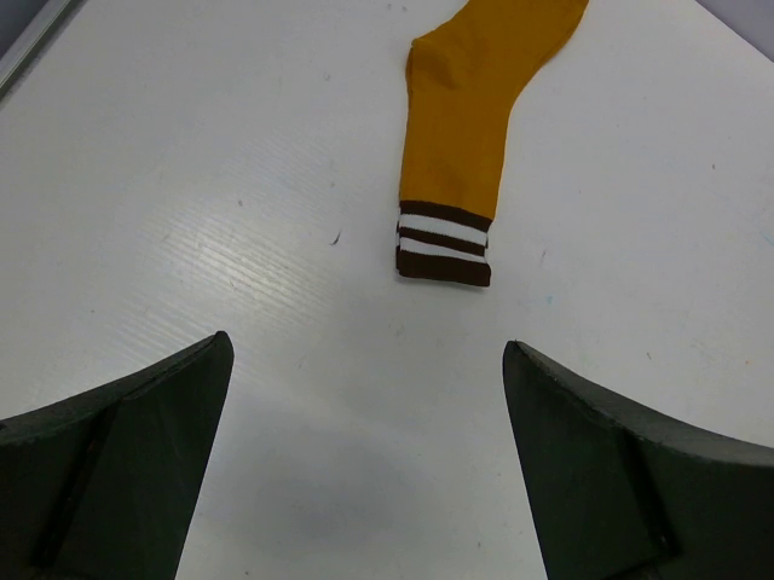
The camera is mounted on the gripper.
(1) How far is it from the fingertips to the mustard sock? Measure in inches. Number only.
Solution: 12.0
